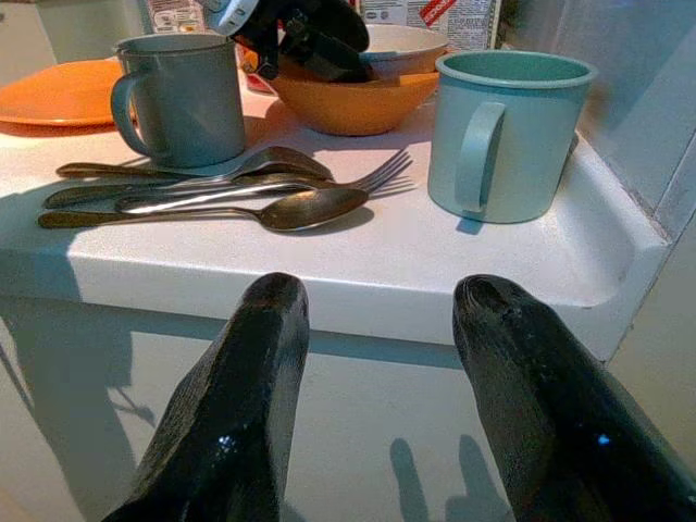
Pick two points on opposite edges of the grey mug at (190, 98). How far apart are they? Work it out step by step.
Real span: about 8.6 cm
Endpoints: (112, 108), (239, 93)
Apparent span = sqrt((239 - 112)^2 + (108 - 93)^2) = 128 px
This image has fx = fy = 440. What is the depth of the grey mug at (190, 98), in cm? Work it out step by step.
Distance = focal length * real span / apparent span = 440 * 8.6 / 128 = 29.6 cm
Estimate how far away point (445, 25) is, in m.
0.440
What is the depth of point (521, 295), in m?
0.084
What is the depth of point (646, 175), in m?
0.197
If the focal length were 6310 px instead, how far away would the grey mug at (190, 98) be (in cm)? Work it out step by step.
Distance = focal length * real span / apparent span = 6310 * 8.6 / 128 = 424.0 cm
